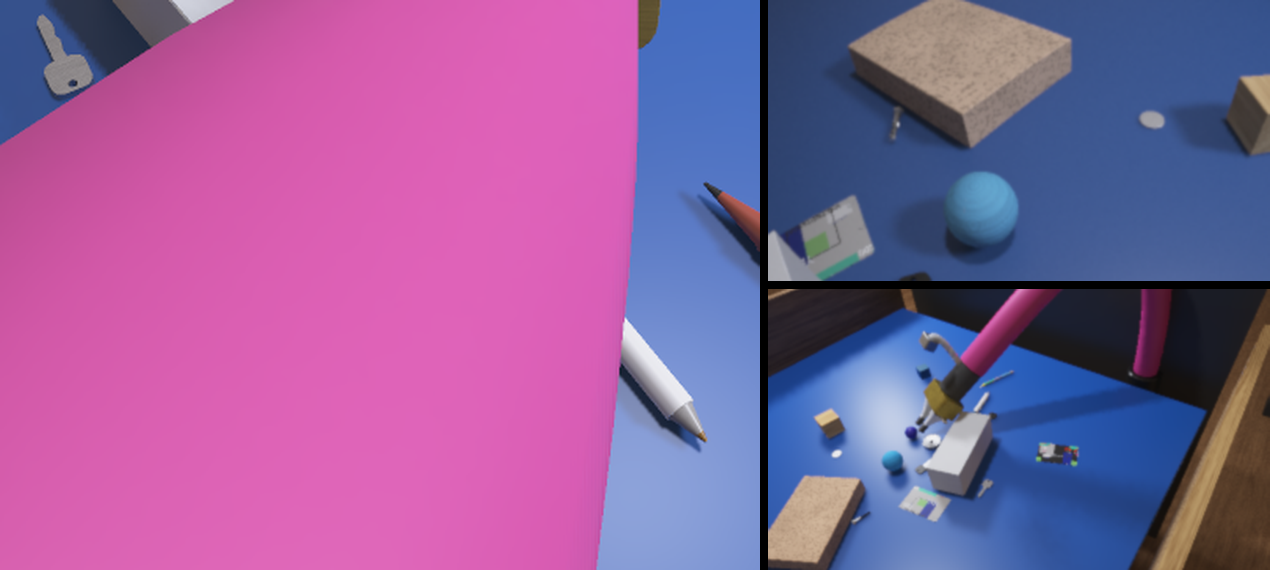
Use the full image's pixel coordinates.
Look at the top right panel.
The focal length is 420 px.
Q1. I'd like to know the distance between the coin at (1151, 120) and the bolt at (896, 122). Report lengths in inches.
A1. 7.8

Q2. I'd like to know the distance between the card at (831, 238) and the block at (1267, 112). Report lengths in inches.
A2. 11.9

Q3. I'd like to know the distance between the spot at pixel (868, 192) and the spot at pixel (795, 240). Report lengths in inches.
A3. 2.5

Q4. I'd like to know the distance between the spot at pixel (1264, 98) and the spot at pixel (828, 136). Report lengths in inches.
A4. 13.4

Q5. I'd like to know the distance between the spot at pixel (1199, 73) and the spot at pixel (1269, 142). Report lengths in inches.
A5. 4.1

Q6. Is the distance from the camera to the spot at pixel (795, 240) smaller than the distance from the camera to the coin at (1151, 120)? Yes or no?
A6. yes

